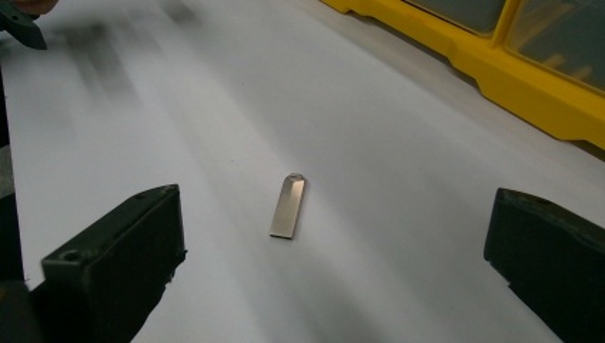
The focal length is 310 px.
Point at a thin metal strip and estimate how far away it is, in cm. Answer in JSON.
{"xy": [294, 182], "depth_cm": 17.8}
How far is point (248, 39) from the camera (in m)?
0.274
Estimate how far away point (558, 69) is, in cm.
16.3
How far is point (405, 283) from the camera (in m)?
0.141
